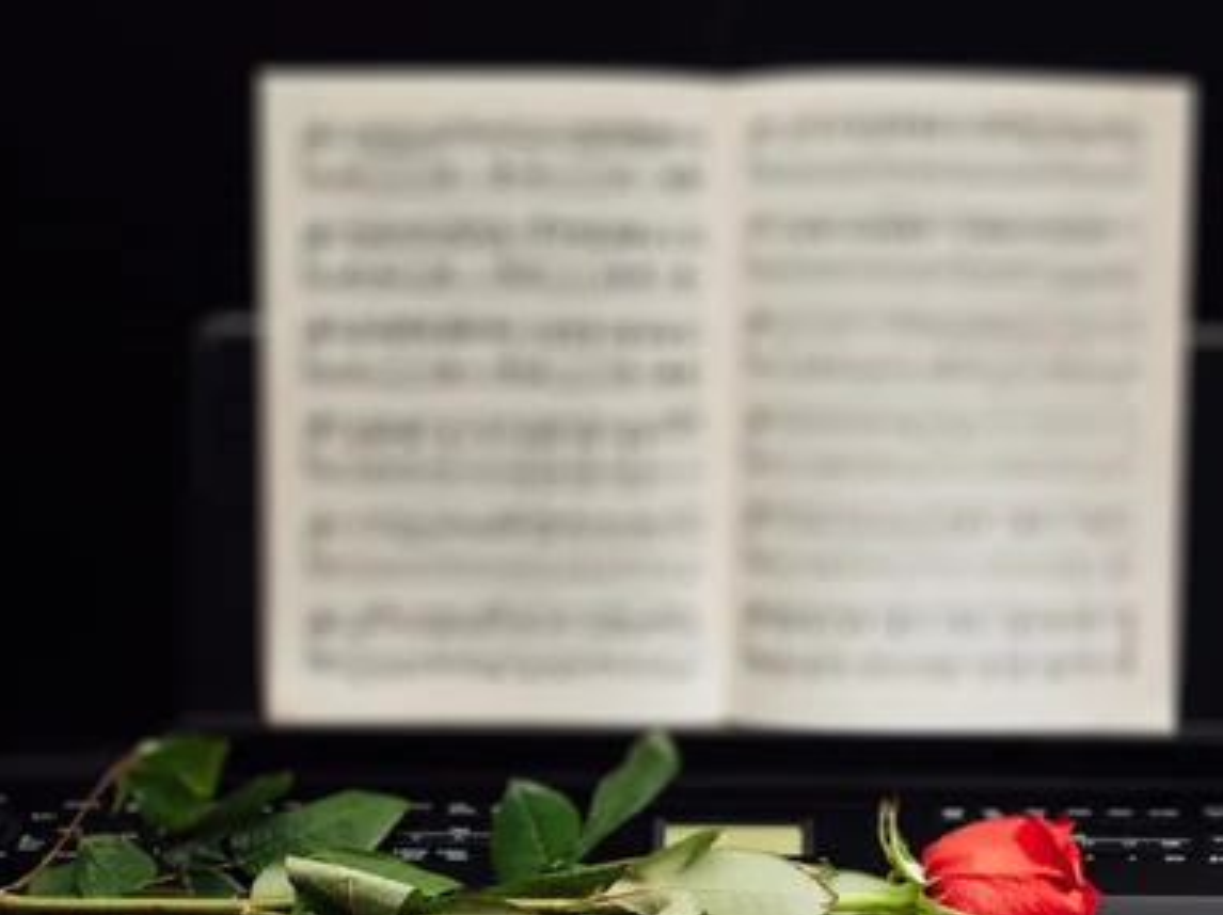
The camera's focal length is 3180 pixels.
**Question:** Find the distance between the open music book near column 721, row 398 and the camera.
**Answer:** ~1.34 m

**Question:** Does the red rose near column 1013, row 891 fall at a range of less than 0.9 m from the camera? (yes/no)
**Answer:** no

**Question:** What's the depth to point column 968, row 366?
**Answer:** ~1.33 m

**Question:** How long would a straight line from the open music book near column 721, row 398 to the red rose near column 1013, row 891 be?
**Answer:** ~0.28 m

